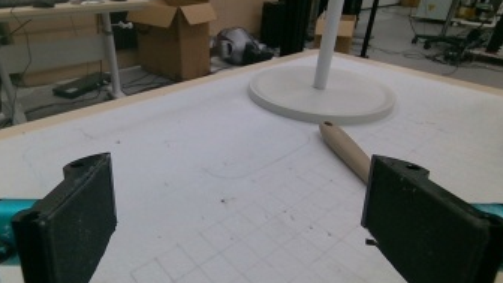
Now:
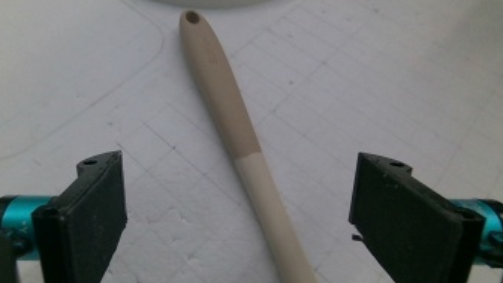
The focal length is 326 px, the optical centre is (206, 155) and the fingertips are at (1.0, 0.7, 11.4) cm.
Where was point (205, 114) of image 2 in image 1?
[346, 168]
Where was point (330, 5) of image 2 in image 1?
[408, 126]
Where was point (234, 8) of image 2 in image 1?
[347, 124]
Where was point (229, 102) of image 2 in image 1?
[363, 158]
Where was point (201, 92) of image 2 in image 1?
[341, 156]
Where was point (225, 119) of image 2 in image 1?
[362, 165]
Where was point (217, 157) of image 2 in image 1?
[360, 187]
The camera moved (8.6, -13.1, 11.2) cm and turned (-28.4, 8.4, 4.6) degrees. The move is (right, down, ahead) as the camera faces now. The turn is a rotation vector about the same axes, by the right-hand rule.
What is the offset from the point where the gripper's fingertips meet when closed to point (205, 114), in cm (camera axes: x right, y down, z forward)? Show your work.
Same point in image 1: (346, 168)
Lens distortion: small
Corrected for the turn = (346, 168) rotated by (28.4, -8.4, -4.6) degrees = (298, -12)
Shift in y = -12 - 114 = -126 px
Pixels from centre = -12 - 155 = -167 px
Depth = (focal length * move down - pixels from centre * move ahead) / shift = (326 * (-13.1) - (-167) * 11.2) / (-126) = (-4270.6 - (-1870.4)) / (-126) = -2400.2 / (-126) = 19.0 cm
Right of the camera = (x - centre x) * depth / focal length = (205 - 206) * 19.0 / 326 = -0.1 cm
Down from the camera = (y - centre y) * depth / focal length = (114 - 155) * 19.0 / 326 = -2.4 cm
Offset = (right, down, depth) - fingertips = (-0.1, -2.4, 19.0) - (1.0, 0.7, 11.4) = (-1.1, -3.1, 7.6) cm
Is that point where the fingertips would close? no
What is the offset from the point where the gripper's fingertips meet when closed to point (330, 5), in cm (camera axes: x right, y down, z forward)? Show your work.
Same point in image 1: (408, 126)
Lens distortion: small
Corrected for the turn = (408, 126) rotated by (28.4, -8.4, -4.6) degrees = (368, -67)
Shift in y = -67 - 5 = -72 px
Pixels from centre = -67 - 155 = -222 px
Depth = (focal length * move down - pixels from centre * move ahead) / shift = (326 * (-13.1) - (-222) * 11.2) / (-72) = (-4270.6 - (-2486.4)) / (-72) = -1784.2 / (-72) = 24.8 cm
Right of the camera = (x - centre x) * depth / focal length = (330 - 206) * 24.8 / 326 = 9.4 cm
Down from the camera = (y - centre y) * depth / focal length = (5 - 155) * 24.8 / 326 = -11.4 cm
Offset = (right, down, depth) - fingertips = (9.4, -11.4, 24.8) - (1.0, 0.7, 11.4) = (8.4, -12.1, 13.4) cm
Is that point where the fingertips would close? no
